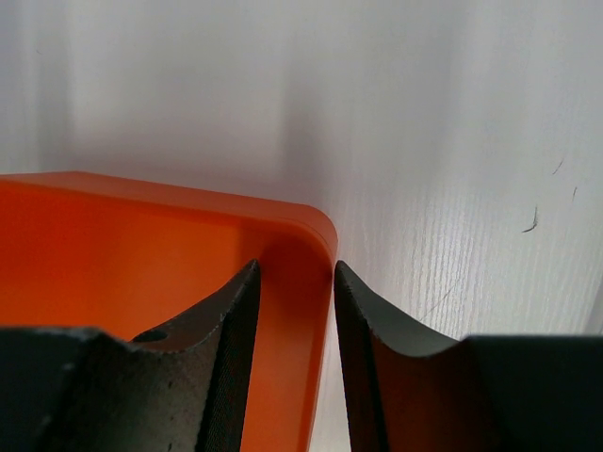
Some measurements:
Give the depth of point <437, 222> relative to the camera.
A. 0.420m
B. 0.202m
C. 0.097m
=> B. 0.202m
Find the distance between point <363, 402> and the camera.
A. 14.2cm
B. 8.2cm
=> B. 8.2cm
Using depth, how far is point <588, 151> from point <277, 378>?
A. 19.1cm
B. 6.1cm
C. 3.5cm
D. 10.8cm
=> A. 19.1cm
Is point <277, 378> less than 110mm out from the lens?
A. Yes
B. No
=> B. No
